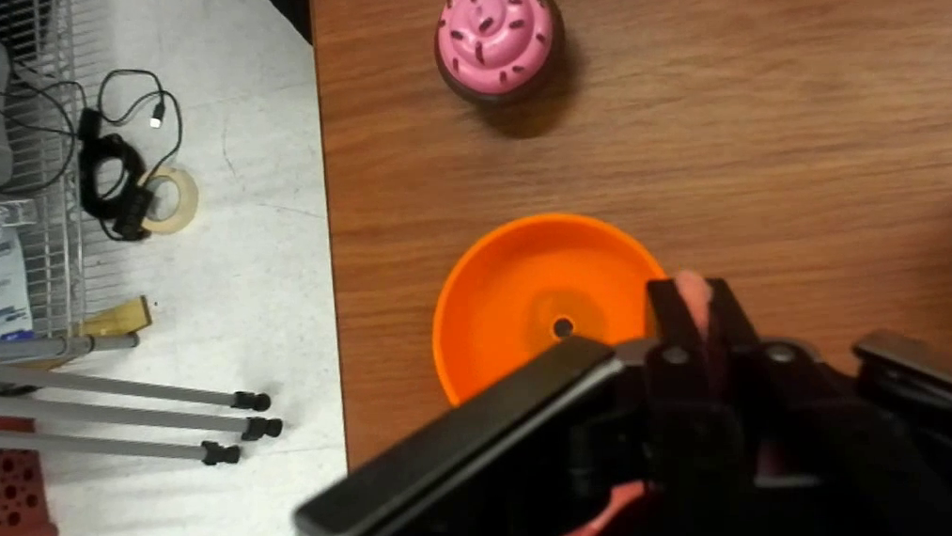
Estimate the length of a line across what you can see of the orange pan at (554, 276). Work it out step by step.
Real size: about 8.3 cm
Opposite edges: (431, 332), (649, 253)
Size in pixels = sqrt((649 - 431)^2 + (332 - 253)^2) = 232 px
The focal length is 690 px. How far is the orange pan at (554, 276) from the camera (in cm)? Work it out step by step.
Distance = focal length * real size / size in pixels = 690 * 8.3 / 232 = 24.7 cm
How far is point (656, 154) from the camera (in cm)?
27.3
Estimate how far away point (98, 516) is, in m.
1.16
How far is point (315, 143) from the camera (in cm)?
114.7
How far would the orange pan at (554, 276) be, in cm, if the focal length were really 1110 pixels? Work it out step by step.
Distance = focal length * real size / size in pixels = 1110 * 8.3 / 232 = 39.7 cm
